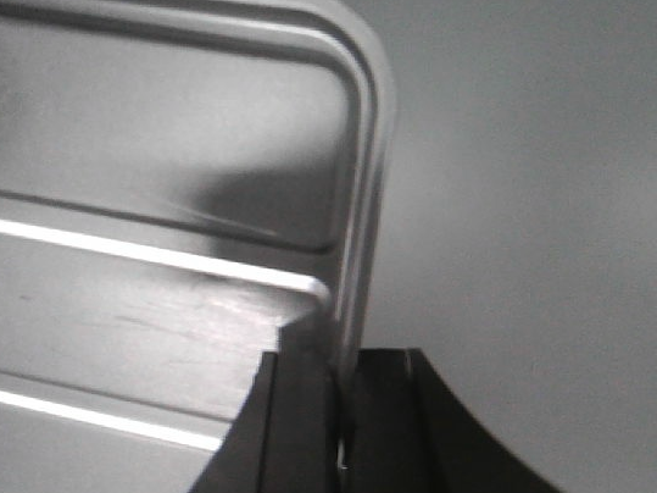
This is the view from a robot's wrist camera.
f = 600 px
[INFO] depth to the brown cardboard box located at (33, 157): Not visible
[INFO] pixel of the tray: (142, 198)
